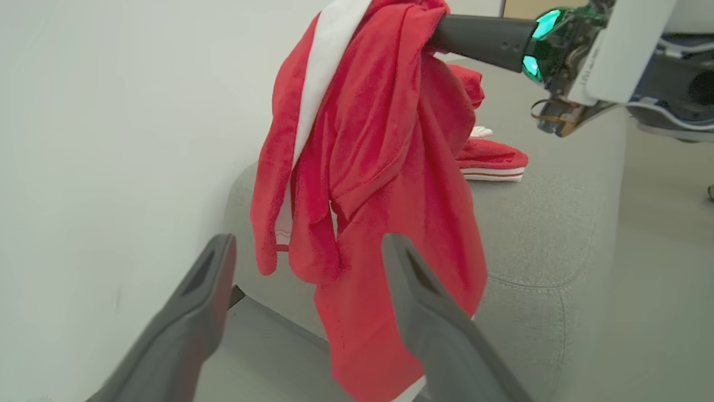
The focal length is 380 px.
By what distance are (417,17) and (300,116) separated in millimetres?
90

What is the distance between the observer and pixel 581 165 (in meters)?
0.559

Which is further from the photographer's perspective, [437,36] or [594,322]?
[594,322]

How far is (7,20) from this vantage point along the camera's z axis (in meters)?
0.321

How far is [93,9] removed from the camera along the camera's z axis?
0.384m

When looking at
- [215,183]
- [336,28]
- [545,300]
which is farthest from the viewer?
[215,183]

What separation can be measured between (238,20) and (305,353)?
1.891 feet

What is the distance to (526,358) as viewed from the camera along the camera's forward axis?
40.0cm

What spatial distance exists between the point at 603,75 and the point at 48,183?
53.5 cm

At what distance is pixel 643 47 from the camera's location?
162 millimetres

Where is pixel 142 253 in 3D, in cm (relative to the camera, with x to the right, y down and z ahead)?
(-33.2, 8.3, 54.5)

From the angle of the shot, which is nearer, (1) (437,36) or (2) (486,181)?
(1) (437,36)

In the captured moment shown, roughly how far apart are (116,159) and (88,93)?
9.3 cm

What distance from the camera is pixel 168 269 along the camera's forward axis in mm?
599

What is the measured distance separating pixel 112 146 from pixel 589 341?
0.610 m

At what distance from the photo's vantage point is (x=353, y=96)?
0.723 ft

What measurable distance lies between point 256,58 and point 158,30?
0.179m

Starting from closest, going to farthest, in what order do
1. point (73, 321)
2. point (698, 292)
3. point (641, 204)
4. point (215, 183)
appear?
point (73, 321)
point (215, 183)
point (698, 292)
point (641, 204)

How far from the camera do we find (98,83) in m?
0.415

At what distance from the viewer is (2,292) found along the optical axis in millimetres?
394

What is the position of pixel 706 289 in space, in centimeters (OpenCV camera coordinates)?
(73.6, 18.7, 81.8)

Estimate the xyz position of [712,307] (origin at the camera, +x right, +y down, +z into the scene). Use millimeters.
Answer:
(711, 214, 774)

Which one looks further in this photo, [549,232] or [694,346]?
[694,346]
